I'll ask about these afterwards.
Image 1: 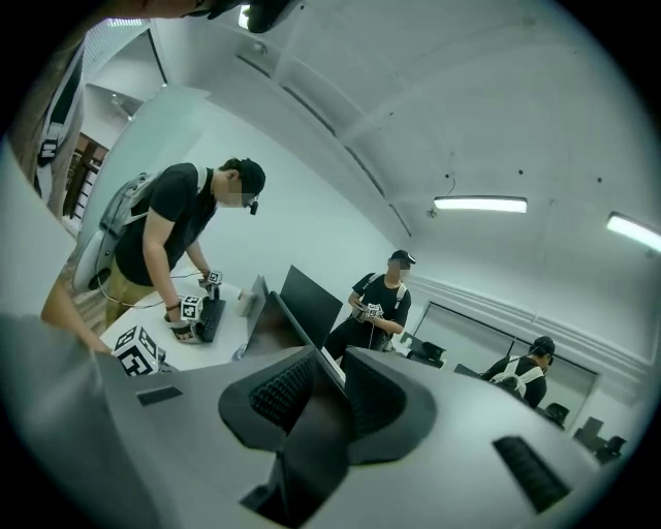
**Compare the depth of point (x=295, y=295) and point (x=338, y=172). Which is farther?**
point (x=338, y=172)

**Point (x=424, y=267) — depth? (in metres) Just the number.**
3.13

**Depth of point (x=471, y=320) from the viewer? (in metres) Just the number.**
2.26

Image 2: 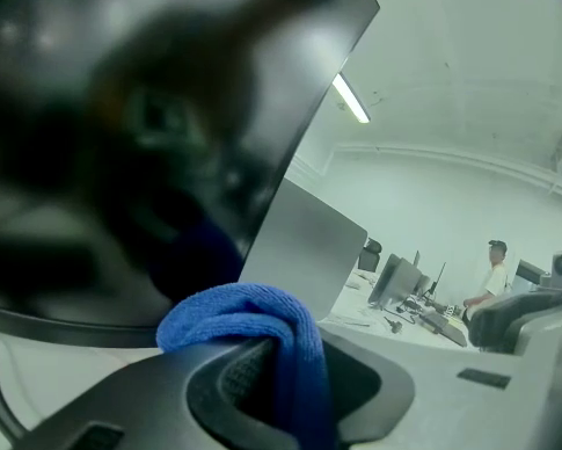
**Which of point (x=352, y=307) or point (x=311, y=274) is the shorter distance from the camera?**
point (x=311, y=274)

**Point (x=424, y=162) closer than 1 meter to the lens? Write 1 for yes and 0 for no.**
0

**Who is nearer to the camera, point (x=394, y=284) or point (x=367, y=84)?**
point (x=394, y=284)

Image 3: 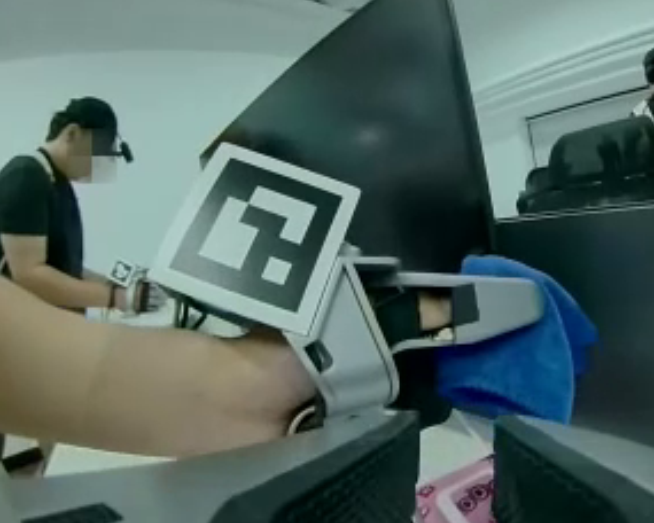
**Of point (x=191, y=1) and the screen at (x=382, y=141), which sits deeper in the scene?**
point (x=191, y=1)

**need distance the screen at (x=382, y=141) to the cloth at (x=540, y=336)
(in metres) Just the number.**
0.20

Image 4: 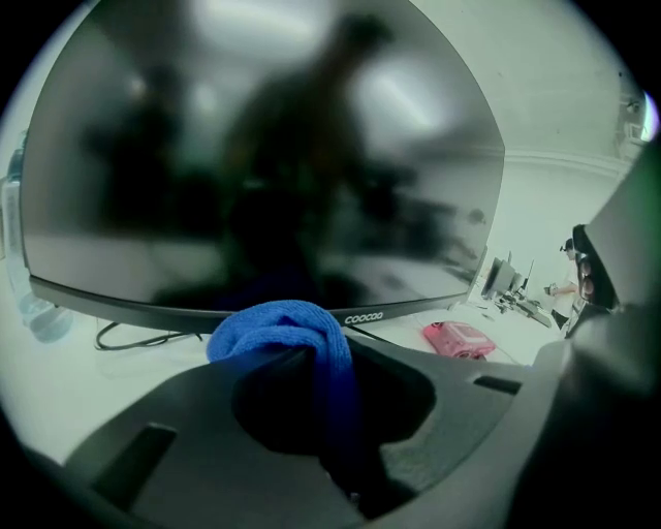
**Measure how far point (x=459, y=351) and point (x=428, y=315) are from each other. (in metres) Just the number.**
0.18

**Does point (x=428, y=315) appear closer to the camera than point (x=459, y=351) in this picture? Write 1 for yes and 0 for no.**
0

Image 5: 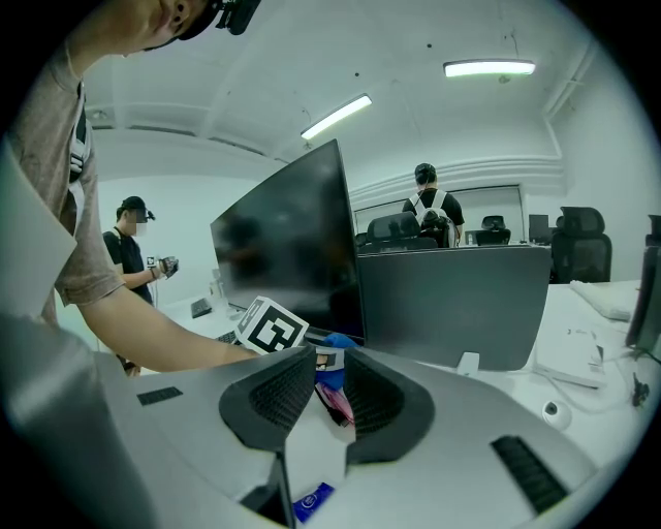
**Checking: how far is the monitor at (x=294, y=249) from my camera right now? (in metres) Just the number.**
0.31

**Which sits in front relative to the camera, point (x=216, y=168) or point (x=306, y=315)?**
point (x=306, y=315)

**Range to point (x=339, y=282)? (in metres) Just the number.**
0.27

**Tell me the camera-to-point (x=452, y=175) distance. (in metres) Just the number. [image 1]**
1.79

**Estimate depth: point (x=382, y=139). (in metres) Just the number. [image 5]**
2.59

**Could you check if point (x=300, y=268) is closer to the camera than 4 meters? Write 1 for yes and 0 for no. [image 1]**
1

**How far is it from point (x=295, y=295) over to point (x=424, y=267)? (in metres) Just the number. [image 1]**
3.21

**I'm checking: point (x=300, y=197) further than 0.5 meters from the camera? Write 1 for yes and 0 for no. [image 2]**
0

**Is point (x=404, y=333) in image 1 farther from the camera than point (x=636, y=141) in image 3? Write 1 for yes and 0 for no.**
1

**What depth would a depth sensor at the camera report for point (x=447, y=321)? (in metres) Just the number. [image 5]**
0.25

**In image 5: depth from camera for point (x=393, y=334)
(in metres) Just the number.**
0.33

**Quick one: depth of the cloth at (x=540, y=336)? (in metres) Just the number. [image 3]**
0.17

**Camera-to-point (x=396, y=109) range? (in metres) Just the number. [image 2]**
2.36

